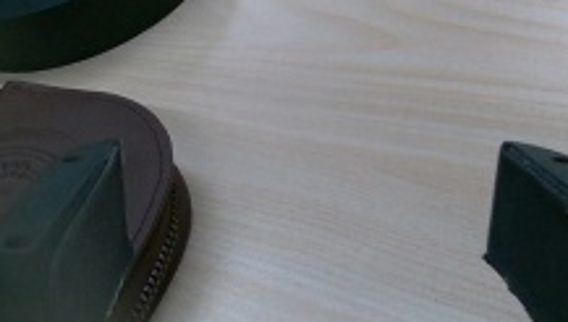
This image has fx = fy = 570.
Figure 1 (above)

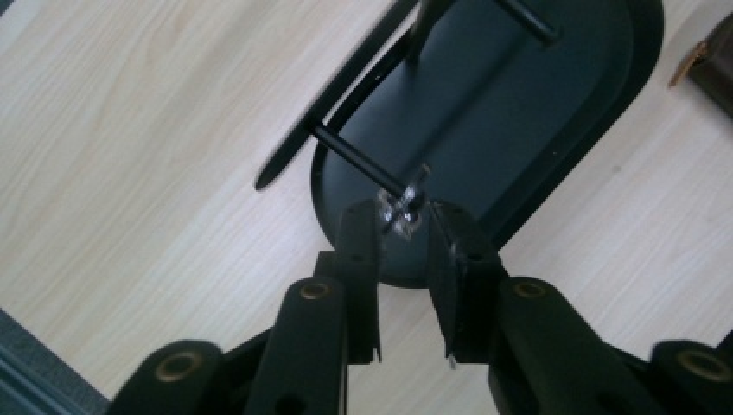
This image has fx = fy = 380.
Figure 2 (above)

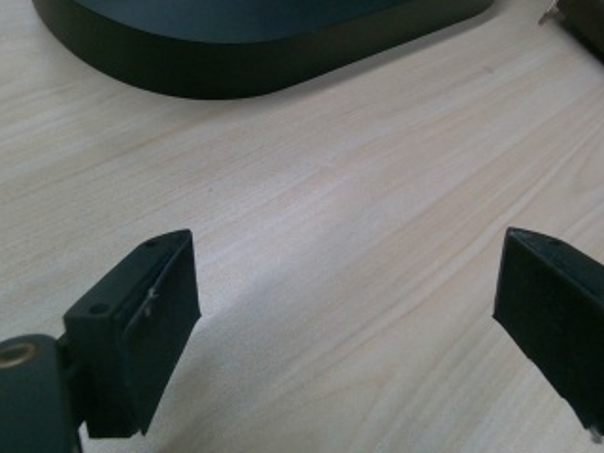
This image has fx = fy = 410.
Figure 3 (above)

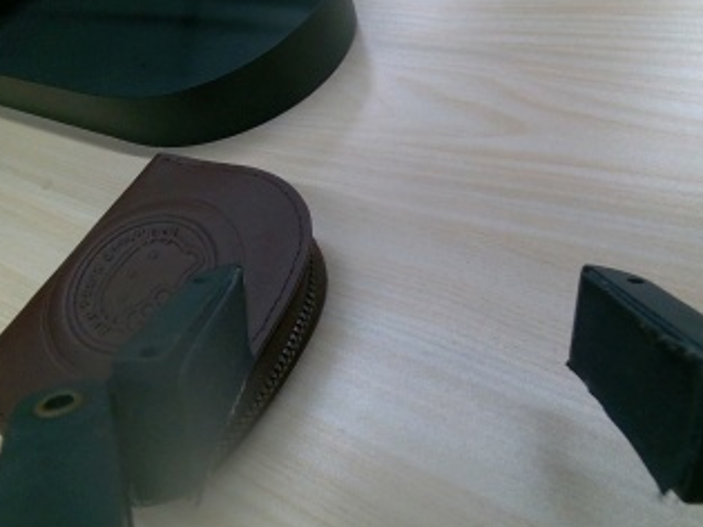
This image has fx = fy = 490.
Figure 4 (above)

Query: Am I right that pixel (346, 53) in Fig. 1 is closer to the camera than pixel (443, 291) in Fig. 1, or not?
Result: No
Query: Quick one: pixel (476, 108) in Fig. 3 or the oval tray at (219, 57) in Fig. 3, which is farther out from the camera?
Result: Pixel (476, 108) in Fig. 3 is the farther one.
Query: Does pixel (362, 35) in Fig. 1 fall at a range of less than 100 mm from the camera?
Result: No
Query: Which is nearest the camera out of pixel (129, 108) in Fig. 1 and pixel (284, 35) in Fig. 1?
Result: pixel (129, 108) in Fig. 1
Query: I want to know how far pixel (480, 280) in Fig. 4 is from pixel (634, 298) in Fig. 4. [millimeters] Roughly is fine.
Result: Best guess: 79 mm.
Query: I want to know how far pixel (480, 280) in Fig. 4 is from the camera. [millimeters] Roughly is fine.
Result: I'd say 160 mm.
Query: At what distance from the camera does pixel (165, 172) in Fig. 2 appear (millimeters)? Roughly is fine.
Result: 295 mm, roughly.
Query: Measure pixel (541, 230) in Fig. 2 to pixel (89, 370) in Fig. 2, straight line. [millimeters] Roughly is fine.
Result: That's roughly 381 mm.
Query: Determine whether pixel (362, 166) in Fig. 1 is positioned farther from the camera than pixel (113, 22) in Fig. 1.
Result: No
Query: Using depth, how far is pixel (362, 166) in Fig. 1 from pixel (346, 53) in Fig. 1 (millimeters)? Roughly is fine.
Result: Looks like 51 mm.
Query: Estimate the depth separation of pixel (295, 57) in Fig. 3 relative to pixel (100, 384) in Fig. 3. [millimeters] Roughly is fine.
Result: I'd say 106 mm.
